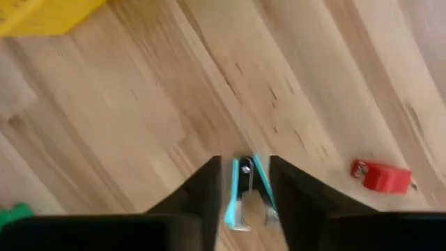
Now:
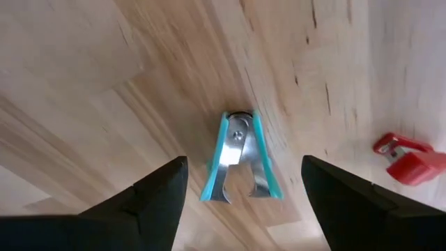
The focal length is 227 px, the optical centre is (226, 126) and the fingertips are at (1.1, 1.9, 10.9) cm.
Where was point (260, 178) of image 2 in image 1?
[270, 208]
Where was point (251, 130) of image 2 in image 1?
[255, 168]
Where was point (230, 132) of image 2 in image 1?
[240, 169]
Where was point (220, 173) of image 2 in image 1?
[238, 204]
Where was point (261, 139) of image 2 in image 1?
[263, 174]
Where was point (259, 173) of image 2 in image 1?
[268, 204]
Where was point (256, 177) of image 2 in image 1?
[267, 208]
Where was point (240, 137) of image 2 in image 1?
[247, 171]
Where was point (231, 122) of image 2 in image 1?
[240, 161]
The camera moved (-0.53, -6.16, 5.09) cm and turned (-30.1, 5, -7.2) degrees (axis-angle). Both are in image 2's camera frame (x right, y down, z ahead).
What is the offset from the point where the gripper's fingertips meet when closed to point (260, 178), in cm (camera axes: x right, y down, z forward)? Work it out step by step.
Same point in image 1: (270, 208)
Lens distortion: small
Without the rotation = (270, 208) rotated by (30.1, -5, 7.2) degrees = (245, 88)
Disparity in y = 88 − 178 = -90 px
Pixels from centre = 88 − 126 = -38 px
Depth = (focal length × move down − pixels from centre × move ahead) / disparity = (227 × (-6.16) − (-38) × 5.09) / (-90) = (-1398.32 − (-193.42)) / (-90) = -1204.9 / (-90) = 13.4 cm
Right of the camera = (x − centre x) × depth / focal length = (260 − 226) × 13.4 / 227 = 2.0 cm
Down from the camera = (y − centre y) × depth / focal length = (178 − 126) × 13.4 / 227 = 3.1 cm
Offset = (right, down, depth) − fingertips = (2.0, 3.1, 13.4) − (1.1, 1.9, 10.9) = (0.9, 1.2, 2.5) cm
Between the fingers? no
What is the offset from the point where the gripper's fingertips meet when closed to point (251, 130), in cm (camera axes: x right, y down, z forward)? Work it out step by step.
Same point in image 1: (255, 168)
Lens distortion: small
Without the rotation = (255, 168) rotated by (30.1, -5, 7.2) degrees = (238, 48)
Disparity in y = 48 − 130 = -82 px
Pixels from centre = 48 − 126 = -78 px
Depth = (focal length × move down − pixels from centre × move ahead) / disparity = (227 × (-6.16) − (-78) × 5.09) / (-82) = (-1398.32 − (-397.02)) / (-82) = -1001.3 / (-82) = 12.2 cm
Right of the camera = (x − centre x) × depth / focal length = (251 − 226) × 12.2 / 227 = 1.3 cm
Down from the camera = (y − centre y) × depth / focal length = (130 − 126) × 12.2 / 227 = 0.2 cm
Offset = (right, down, depth) − fingertips = (1.3, 0.2, 12.2) − (1.1, 1.9, 10.9) = (0.2, -1.7, 1.3) cm
Between the fingers? no
